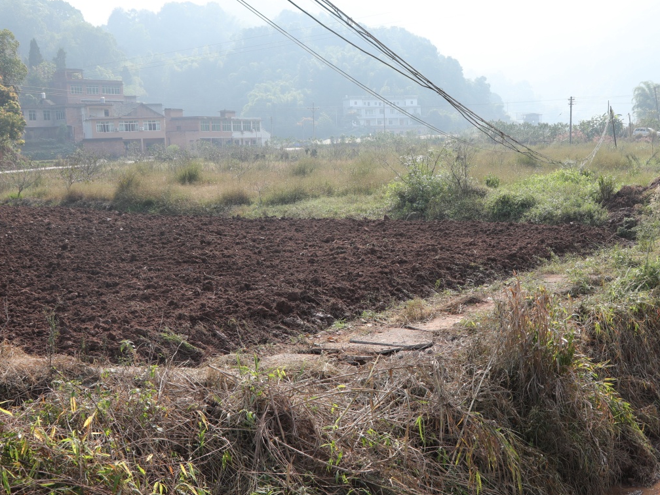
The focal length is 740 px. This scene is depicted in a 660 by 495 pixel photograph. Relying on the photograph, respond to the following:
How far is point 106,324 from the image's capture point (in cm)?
738

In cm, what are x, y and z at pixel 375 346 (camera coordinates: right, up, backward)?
(39, -83, -625)

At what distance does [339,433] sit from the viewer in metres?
4.33

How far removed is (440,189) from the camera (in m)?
16.6

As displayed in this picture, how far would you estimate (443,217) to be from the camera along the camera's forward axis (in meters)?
15.8

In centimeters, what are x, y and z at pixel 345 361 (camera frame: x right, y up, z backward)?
(13, -88, -578)

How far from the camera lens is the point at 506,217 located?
15406 mm

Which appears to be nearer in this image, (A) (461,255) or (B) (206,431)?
(B) (206,431)

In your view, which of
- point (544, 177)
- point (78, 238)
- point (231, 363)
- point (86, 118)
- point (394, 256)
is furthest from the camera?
point (86, 118)

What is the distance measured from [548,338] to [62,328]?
453 centimetres

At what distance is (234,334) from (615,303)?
11.8 feet

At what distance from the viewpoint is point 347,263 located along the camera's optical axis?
406 inches

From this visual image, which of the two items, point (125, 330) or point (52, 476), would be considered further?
point (125, 330)

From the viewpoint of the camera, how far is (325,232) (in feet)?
45.8

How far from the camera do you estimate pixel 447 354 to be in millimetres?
5372

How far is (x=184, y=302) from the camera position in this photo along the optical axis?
8.30 m

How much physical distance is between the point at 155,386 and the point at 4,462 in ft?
3.48

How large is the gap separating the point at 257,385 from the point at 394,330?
2.66 metres

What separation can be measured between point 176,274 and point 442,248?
4.01 metres

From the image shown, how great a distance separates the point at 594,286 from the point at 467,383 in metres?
3.59

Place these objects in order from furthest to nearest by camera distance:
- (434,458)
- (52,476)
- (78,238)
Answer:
1. (78,238)
2. (434,458)
3. (52,476)

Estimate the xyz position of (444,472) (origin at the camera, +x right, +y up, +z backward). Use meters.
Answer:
(0.71, -1.40, -4.54)

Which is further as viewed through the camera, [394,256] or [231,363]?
[394,256]
